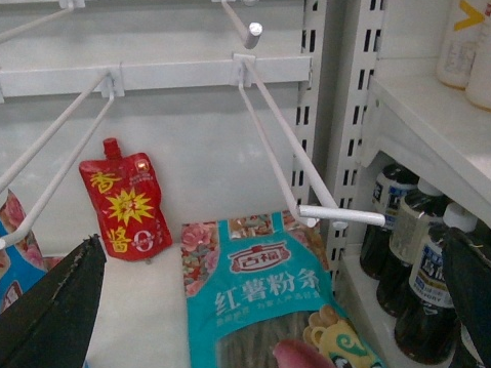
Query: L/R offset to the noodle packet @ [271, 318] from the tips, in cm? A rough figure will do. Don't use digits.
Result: three centimetres right
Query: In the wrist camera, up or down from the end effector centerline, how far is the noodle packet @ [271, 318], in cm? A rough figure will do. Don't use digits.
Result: twenty-nine centimetres down
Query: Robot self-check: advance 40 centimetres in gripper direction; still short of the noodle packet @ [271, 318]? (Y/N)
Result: N
